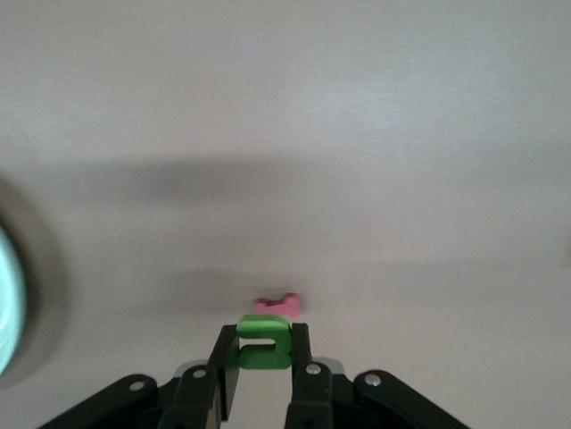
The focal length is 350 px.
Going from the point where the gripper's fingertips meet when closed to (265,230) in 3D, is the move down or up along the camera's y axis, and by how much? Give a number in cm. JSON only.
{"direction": "up", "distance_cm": 5.0}

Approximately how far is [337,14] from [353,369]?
25.6cm

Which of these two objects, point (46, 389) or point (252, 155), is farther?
point (46, 389)

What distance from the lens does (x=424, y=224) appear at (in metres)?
0.25

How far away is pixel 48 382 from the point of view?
279 millimetres

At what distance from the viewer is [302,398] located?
0.10 m

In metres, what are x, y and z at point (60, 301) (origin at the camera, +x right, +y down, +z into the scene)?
(-0.175, 0.066, 0.264)

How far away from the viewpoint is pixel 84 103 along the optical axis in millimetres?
232

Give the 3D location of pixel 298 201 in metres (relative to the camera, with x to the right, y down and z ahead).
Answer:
(0.008, -0.010, 0.244)

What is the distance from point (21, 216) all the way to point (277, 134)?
196 mm

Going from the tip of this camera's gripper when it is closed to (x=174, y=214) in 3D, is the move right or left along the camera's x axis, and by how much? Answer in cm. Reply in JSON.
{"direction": "left", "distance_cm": 7.0}

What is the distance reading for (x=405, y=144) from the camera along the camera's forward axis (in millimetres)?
235

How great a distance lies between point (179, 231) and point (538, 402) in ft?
1.03

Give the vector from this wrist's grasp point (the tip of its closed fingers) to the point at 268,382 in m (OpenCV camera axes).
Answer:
(-0.004, 0.073, 0.112)

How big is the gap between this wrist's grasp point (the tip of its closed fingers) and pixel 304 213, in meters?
0.10

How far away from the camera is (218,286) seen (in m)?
0.26

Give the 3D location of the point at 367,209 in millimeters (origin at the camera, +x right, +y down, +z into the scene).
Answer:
(57, -5, 245)

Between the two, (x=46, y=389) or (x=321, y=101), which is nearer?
(x=321, y=101)

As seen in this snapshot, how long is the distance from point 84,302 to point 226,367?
0.632 feet

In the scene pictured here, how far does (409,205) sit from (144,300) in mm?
209

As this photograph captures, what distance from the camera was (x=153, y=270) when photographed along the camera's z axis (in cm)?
25.7

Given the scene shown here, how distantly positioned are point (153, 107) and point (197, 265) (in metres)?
0.12

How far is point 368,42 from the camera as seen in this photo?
0.727 ft

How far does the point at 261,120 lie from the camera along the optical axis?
0.23m
